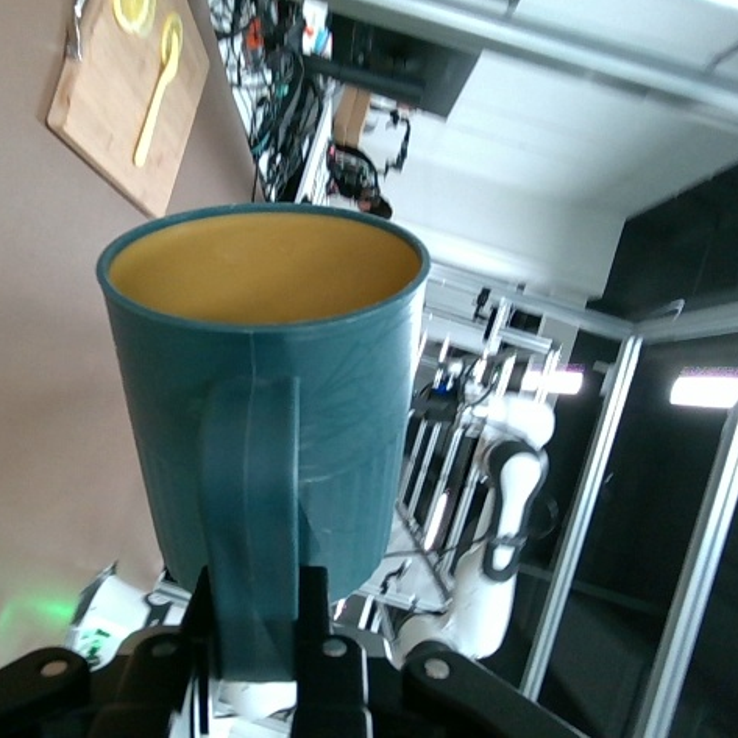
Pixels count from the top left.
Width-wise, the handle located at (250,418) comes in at 1.6 centimetres.
